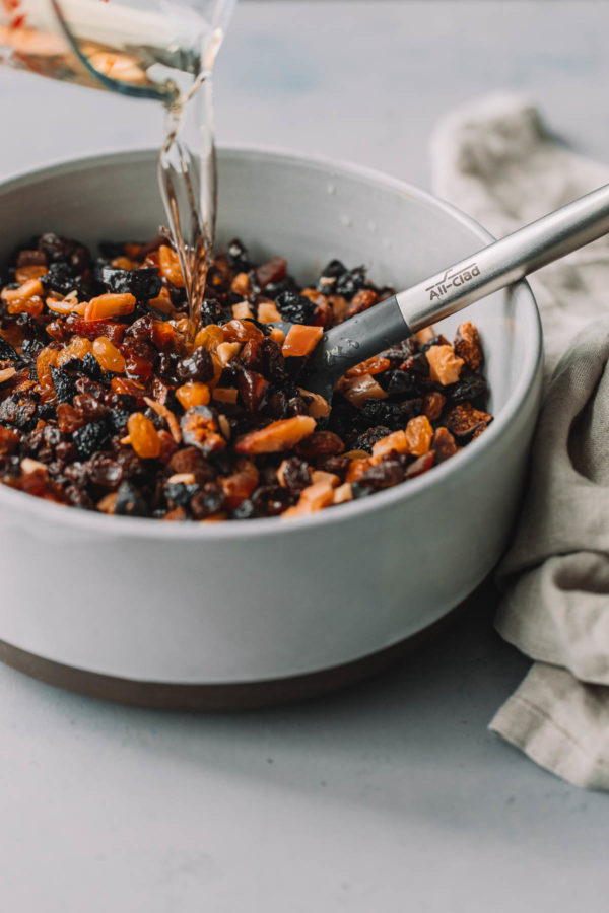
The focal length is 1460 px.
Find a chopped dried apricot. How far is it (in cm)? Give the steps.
Pixel: (276, 435)
Edge pixels: (235, 449), (314, 423)
Apparent size = √((314 − 235)² + (449 − 423)²) = 83 px
Physical size ≈ 3.2 cm
Depth = focal length × physical size / apparent size = 1460 × 3.2 / 83 = 56.3 cm
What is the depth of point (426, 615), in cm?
53.7
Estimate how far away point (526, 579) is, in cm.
56.0
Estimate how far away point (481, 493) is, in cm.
52.5
